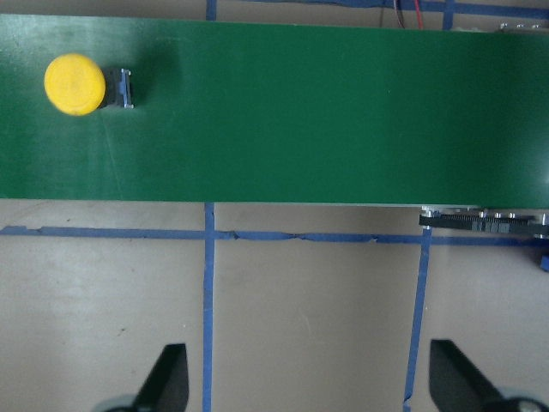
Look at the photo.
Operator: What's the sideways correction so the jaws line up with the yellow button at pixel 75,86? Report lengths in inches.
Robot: Left: 6.4 in
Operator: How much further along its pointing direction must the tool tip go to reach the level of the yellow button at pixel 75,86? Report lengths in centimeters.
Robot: 15.0 cm
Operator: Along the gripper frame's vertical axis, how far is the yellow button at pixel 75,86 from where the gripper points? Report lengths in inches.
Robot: Up: 5.1 in
